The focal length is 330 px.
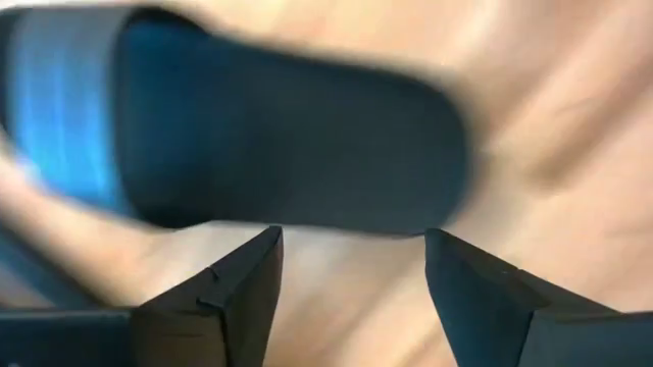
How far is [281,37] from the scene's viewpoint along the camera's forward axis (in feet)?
0.584

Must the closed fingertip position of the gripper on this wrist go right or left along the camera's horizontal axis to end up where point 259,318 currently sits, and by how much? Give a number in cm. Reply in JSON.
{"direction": "left", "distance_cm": 2.7}

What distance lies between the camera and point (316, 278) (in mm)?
196

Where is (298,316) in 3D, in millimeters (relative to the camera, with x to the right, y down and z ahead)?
(-19, 80, 202)

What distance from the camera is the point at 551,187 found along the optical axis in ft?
0.561

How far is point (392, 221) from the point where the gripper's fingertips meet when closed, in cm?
5.7

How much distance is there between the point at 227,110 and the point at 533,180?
0.511 feet

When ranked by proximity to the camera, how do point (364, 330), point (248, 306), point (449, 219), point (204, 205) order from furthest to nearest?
point (364, 330)
point (449, 219)
point (204, 205)
point (248, 306)

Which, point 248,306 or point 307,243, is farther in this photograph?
point 307,243

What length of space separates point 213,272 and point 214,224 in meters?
0.137

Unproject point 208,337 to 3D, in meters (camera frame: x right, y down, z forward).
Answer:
(-0.019, 0.024, 0.051)

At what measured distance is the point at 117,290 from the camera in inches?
8.35

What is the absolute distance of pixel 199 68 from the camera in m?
0.132

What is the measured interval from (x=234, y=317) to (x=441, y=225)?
130 millimetres

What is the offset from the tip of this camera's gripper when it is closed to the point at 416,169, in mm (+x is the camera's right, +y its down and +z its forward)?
(32, -27, 50)

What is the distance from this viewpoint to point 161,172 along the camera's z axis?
0.133 meters

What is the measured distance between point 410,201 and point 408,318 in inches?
3.04

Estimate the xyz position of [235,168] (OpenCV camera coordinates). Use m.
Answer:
(-0.040, -0.008, 0.141)

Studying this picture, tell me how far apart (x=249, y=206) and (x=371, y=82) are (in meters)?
0.081

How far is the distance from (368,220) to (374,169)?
25 millimetres

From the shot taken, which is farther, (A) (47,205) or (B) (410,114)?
(A) (47,205)

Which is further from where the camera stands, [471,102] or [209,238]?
[209,238]

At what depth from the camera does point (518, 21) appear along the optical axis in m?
0.161

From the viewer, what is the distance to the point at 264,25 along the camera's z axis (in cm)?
17.8

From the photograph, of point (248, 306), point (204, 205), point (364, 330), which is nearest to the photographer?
point (248, 306)

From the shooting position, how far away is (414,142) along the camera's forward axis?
0.521 feet

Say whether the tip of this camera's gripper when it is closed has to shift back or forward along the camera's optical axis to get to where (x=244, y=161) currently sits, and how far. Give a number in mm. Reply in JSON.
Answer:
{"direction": "forward", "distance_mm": 32}
